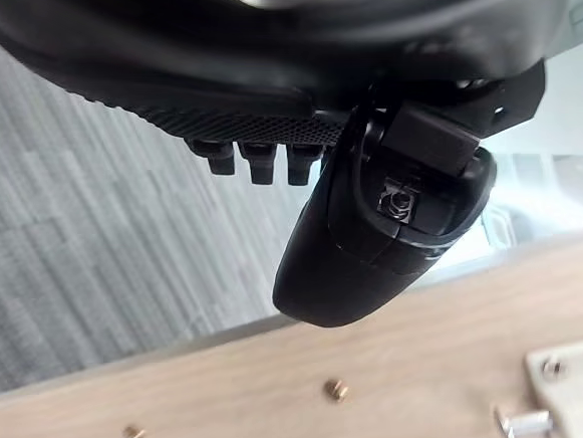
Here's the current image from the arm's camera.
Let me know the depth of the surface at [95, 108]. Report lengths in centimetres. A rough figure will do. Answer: About 112 centimetres.
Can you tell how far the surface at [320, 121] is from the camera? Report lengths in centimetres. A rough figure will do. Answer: About 7 centimetres.
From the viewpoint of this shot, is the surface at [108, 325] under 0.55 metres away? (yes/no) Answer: No.
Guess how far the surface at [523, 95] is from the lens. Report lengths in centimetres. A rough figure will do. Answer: About 6 centimetres.
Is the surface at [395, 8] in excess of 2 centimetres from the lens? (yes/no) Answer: Yes.
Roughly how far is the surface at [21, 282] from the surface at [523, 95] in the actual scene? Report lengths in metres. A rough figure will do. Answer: About 0.97 metres.
